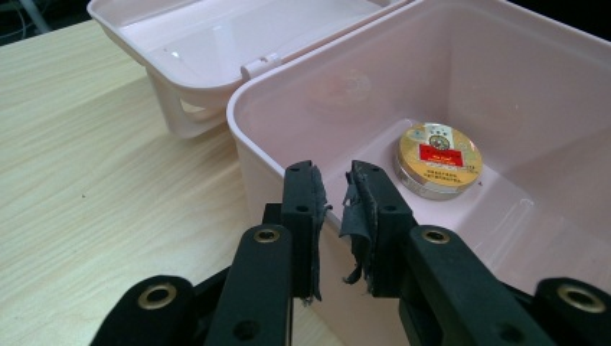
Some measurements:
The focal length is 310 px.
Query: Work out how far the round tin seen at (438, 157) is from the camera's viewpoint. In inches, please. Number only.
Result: 10.3
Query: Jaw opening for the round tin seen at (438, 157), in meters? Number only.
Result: 0.068
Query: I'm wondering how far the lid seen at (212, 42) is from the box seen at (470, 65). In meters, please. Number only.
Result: 0.208
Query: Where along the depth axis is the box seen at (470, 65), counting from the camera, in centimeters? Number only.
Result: 25.5
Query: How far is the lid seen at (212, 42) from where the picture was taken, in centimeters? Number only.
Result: 23.9
